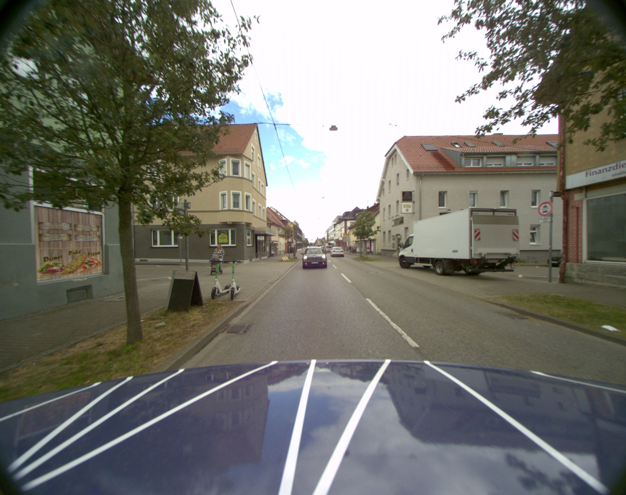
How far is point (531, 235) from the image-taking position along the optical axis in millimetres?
20032

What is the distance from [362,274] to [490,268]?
231 inches

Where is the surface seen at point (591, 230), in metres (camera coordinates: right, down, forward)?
(9.50, -0.68, 7.54)

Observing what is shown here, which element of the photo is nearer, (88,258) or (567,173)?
(88,258)

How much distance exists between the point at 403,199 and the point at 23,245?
21.7 m

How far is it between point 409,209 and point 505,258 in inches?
466

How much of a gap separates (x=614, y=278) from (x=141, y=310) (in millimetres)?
14014

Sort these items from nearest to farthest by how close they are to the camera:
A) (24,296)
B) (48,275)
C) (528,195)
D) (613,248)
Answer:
(24,296) < (48,275) < (613,248) < (528,195)

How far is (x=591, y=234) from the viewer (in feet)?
24.6

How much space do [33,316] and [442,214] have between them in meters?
23.9

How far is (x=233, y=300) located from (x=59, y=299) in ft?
13.8

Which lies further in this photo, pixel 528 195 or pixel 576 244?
pixel 528 195

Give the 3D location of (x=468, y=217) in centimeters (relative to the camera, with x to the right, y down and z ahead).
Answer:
(651, -137, 928)

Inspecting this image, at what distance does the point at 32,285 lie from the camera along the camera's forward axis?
5.09 meters

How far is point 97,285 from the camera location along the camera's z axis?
657cm

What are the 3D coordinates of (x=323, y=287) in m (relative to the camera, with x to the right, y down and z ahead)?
(0.40, 1.53, 8.98)

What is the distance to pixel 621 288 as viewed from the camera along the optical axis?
21.8 feet

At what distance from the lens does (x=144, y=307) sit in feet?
20.5

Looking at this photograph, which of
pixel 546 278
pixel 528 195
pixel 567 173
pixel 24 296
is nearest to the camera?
pixel 24 296

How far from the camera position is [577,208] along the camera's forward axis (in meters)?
7.80

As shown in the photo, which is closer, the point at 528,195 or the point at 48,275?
the point at 48,275

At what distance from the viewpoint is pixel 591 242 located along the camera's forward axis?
745 cm

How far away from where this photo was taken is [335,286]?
930 cm
